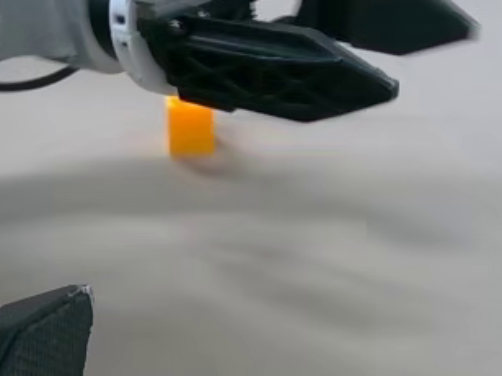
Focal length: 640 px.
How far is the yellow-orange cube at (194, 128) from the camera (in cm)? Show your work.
Physical span ≈ 3.2 cm
Edge pixels: (166, 130), (215, 128)
Apparent span = √((215 - 166)² + (130 - 128)²) = 49 px
Distance = focal length · physical span / apparent span = 640 · 3.2 / 49 = 41.8 cm
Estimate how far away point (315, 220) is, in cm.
38.4
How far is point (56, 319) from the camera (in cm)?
8.6
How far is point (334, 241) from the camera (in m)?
0.369
